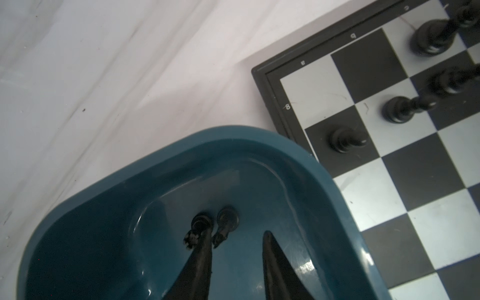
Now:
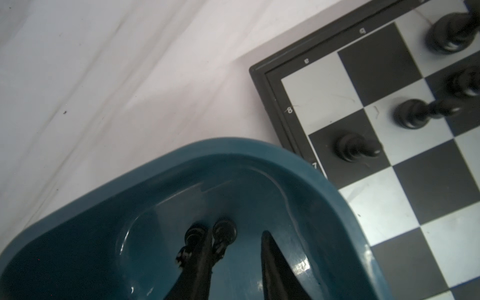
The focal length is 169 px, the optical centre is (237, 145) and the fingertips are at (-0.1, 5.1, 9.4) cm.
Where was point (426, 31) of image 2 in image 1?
[410, 36]
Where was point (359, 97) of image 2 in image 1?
[351, 95]
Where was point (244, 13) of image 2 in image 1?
[247, 21]
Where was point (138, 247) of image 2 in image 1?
[148, 232]
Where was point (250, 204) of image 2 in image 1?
[251, 194]
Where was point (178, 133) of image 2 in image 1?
[186, 129]
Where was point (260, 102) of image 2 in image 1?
[261, 100]
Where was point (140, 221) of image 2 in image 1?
[151, 208]
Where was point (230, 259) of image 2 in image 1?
[233, 245]
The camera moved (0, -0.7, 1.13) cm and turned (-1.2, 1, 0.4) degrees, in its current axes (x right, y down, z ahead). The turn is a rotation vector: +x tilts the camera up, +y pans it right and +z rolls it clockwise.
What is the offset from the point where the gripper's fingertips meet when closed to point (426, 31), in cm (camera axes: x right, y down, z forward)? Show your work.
Same point in image 1: (410, 36)
Lens distortion: small
Corrected for the turn = (410, 36) rotated by (1.2, -1, -0.4) degrees = (406, 32)
Shift in x = 406 - 426 = -20 px
Pixels from centre = 406 - 237 = 169 px
Depth = (focal length * move right - pixels from centre * move ahead) / shift = (169 * 0 - 169 * 1.13) / (-20) = (0 - 190.97) / (-20) = -190.97 / (-20) = 9.5 cm
Right of the camera: about 10.6 cm
Down from the camera: about -6.1 cm
From the fingertips = (right, down, depth) - fingertips = (10.6, -6.1, 9.5) - (-0.1, 5.1, 9.4) = (10.7, -11.2, 0.1) cm
Between the fingers? no
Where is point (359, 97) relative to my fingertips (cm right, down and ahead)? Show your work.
Same point in image 1: (351, 95)
Lens distortion: small
Corrected for the turn = (351, 95) rotated by (1.2, -1, -0.4) degrees = (347, 91)
Shift in x = 347 - 359 = -12 px
Pixels from centre = 347 - 237 = 110 px
Depth = (focal length * move right - pixels from centre * move ahead) / shift = (169 * 0 - 110 * 1.13) / (-12) = (0 - 124.3) / (-12) = -124.3 / (-12) = 10.4 cm
Right of the camera = (x - centre x) * depth / focal length = (359 - 237) * 10.4 / 169 = 7.5 cm
Down from the camera = (y - centre y) * depth / focal length = (97 - 145) * 10.4 / 169 = -3.0 cm
From the fingertips = (right, down, depth) - fingertips = (7.5, -3.0, 10.4) - (-0.1, 5.1, 9.4) = (7.6, -8.1, 1.0) cm
Between the fingers? no
